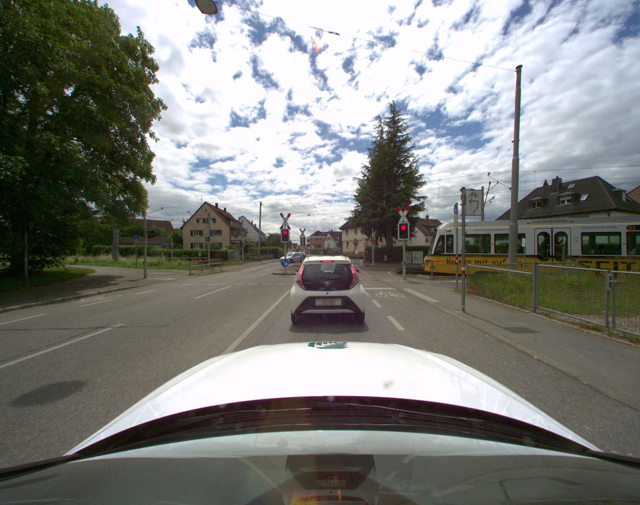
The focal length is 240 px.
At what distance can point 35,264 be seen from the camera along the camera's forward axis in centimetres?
1234

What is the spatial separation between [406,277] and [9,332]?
16.0 meters

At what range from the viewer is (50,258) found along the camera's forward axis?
42.9 feet

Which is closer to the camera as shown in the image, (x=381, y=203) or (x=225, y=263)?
(x=381, y=203)

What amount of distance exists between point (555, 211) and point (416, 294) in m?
34.5

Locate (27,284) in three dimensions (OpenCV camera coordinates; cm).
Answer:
(-1298, 145, 1047)

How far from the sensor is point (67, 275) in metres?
13.7

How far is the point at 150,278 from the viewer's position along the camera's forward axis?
1455 centimetres

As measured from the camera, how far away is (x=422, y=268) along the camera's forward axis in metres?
16.3

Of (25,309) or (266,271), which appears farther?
(266,271)

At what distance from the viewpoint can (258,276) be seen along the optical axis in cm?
1584

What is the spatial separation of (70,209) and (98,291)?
3380 millimetres

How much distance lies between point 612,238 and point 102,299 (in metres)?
23.1

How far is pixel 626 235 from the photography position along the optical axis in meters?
13.9

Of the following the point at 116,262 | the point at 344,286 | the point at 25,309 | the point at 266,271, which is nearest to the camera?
the point at 344,286

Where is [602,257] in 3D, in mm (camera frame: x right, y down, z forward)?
(14517, 350, 12517)

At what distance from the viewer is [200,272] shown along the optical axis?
19343 mm

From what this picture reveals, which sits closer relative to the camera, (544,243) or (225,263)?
(544,243)

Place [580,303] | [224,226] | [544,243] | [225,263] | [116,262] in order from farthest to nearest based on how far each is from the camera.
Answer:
[224,226]
[225,263]
[116,262]
[544,243]
[580,303]

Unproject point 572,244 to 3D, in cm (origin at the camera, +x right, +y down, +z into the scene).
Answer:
(1348, -34, 1301)

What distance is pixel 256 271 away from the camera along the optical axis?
20919mm

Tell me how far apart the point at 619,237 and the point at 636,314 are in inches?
538

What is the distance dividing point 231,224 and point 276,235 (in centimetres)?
1610
